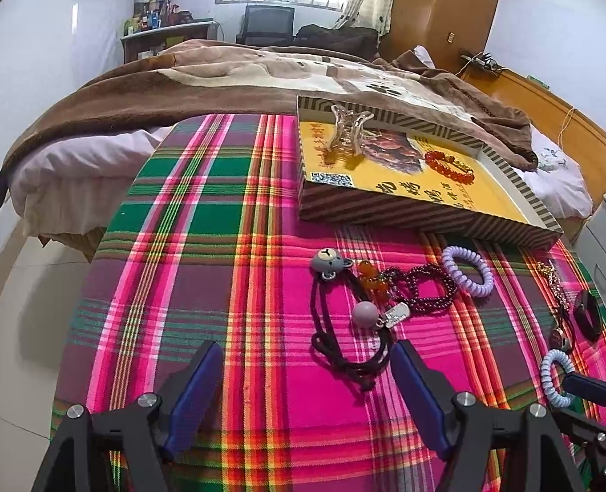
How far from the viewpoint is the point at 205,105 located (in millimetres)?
446

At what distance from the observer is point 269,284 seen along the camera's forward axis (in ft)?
0.531

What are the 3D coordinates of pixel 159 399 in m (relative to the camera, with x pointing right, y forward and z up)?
(-0.046, 0.068, -0.047)

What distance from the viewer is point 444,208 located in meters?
0.196

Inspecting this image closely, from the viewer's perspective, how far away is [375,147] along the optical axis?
31.7 cm

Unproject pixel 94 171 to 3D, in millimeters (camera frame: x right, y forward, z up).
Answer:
(-330, 330, 128)

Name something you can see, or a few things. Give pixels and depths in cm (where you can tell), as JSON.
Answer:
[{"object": "black cord necklace", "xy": [347, 351]}, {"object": "lilac coil hair tie", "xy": [467, 271]}, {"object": "dark red bead bracelet", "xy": [429, 289]}, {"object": "bed", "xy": [244, 75], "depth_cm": 63.1}, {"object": "grey bear charm", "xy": [329, 263], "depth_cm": 16.6}]

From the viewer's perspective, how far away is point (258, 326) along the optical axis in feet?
0.465

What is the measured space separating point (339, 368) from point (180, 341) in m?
0.085

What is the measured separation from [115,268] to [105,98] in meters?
0.492

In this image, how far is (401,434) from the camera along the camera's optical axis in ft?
0.350

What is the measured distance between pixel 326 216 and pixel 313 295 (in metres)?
0.069

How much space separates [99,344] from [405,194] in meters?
0.276

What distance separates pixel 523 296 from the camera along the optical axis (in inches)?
7.33

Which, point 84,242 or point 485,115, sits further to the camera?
point 485,115

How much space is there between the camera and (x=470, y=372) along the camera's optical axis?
0.134 metres

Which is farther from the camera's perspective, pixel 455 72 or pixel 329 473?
pixel 455 72
